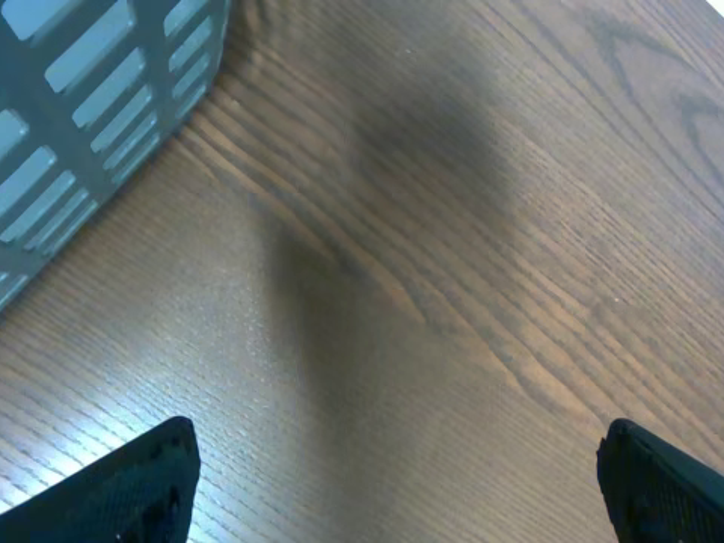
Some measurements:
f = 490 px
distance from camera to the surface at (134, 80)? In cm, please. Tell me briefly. Depth: 14.8cm.
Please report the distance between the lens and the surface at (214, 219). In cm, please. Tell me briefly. The surface at (214, 219) sits about 25.9cm away.
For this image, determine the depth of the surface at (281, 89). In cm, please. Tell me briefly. 27.9cm or so.
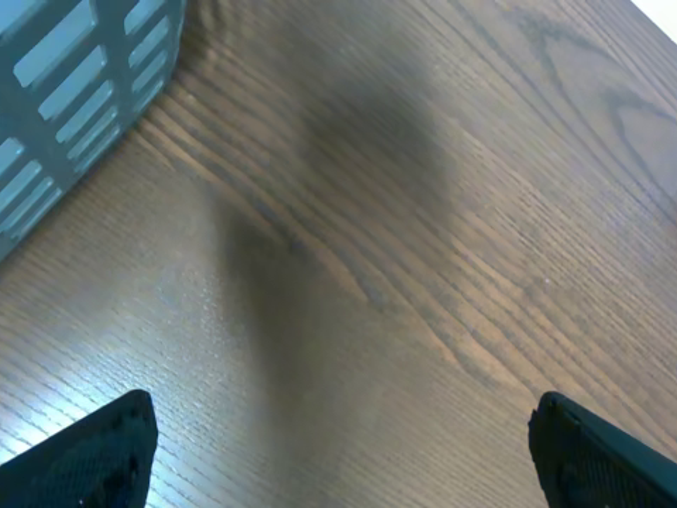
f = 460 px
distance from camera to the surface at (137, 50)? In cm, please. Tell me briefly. Depth: 15.8cm.
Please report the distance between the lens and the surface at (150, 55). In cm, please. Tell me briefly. The surface at (150, 55) sits about 17.2cm away.
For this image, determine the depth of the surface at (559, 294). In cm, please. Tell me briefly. 32.3cm or so.
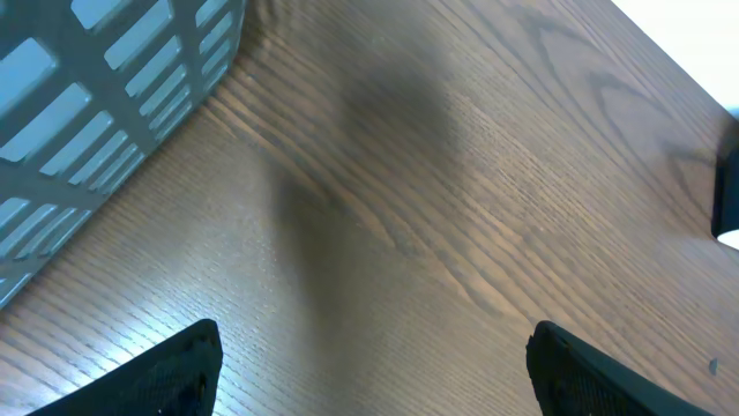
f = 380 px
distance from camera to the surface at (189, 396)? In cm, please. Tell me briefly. Depth: 8.3cm.
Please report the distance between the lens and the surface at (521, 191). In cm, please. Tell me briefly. The surface at (521, 191) sits about 32.2cm away.
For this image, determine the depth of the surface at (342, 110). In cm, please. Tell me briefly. 28.3cm or so.
